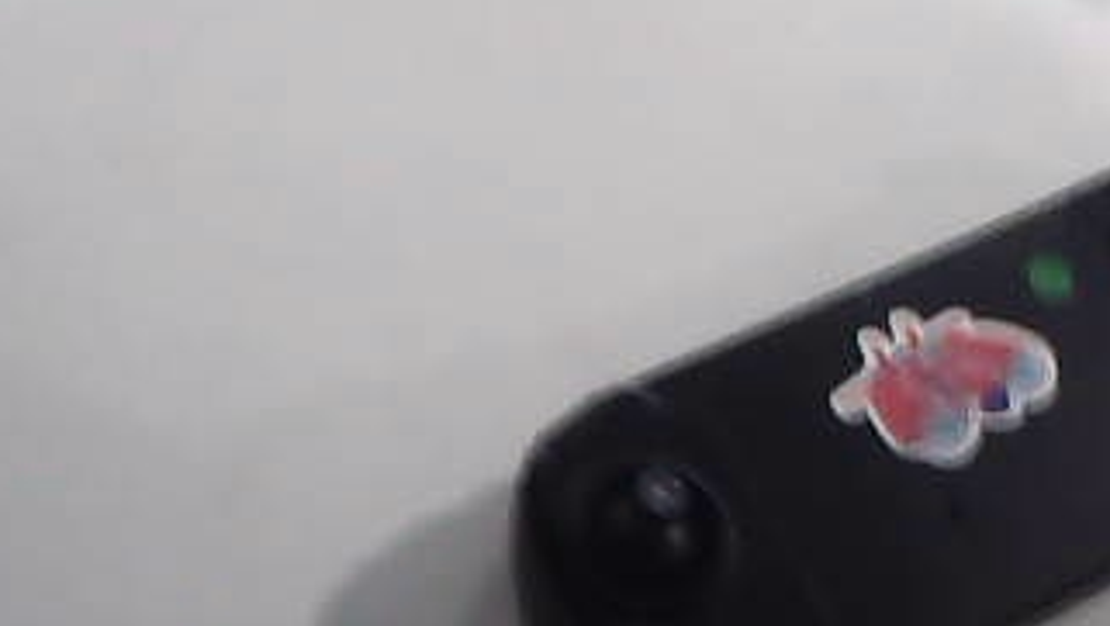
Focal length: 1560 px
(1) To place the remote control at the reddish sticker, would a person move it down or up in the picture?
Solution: Up
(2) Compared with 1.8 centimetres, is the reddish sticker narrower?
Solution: No
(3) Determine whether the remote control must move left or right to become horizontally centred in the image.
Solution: Left
